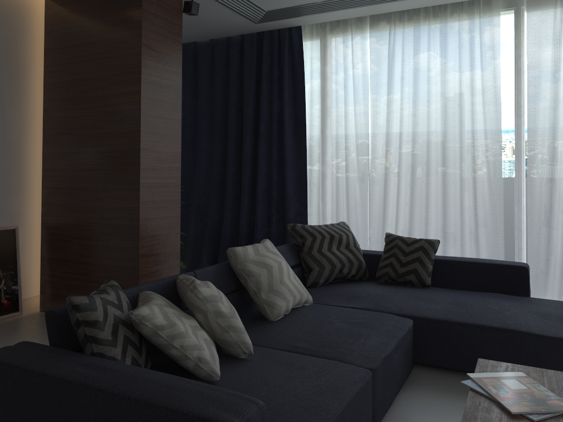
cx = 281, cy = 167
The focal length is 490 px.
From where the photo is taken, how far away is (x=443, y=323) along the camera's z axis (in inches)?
106

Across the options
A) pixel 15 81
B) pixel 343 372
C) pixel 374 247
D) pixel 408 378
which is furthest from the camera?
pixel 374 247

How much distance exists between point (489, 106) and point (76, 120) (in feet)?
10.9

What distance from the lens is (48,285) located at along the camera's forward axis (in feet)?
12.7

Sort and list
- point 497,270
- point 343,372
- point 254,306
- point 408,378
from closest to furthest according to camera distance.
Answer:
point 343,372 → point 408,378 → point 254,306 → point 497,270

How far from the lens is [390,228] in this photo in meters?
4.36

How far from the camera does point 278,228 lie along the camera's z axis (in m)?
4.81

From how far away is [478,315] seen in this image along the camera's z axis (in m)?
2.74

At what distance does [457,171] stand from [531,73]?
3.14 ft

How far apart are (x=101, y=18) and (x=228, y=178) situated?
1.98m

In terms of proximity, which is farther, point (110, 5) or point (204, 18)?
point (204, 18)

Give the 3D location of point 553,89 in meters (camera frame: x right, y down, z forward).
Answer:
(2.07, -0.59, 3.70)

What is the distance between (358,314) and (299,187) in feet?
6.76

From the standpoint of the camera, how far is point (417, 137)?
13.9 ft

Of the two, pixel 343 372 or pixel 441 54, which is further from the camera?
pixel 441 54

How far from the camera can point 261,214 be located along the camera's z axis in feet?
15.9

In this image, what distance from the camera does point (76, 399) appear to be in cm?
138

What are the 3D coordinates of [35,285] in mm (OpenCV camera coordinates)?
(-2026, 970, 3998)

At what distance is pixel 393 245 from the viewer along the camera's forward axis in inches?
142

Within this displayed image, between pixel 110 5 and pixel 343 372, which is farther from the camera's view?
pixel 110 5

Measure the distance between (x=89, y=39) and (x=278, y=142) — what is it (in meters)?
1.96

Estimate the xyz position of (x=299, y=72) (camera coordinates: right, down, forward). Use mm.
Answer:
(179, -920, 4709)

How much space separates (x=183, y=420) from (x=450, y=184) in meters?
3.40
